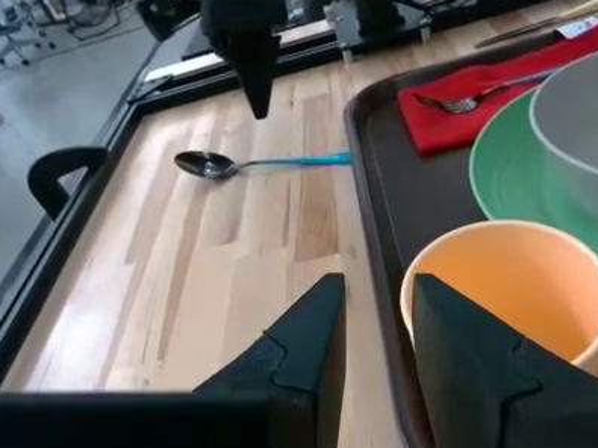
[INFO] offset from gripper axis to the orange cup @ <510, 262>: Right: 7.4 centimeters, then down: 5.0 centimeters.
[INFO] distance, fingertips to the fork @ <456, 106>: 41.1 centimeters.
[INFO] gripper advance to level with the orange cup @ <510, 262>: 12.6 centimeters.
